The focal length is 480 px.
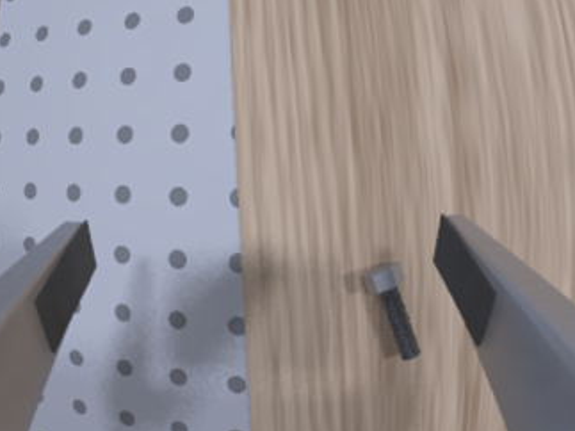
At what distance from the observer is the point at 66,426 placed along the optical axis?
20.7 centimetres

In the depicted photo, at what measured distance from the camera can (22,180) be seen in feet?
0.675

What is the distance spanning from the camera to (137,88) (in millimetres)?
194

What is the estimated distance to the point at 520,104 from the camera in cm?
16.9

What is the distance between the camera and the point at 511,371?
7.9 cm

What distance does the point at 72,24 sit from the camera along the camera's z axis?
0.652ft

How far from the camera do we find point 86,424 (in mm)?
205

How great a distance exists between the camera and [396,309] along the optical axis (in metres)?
0.170

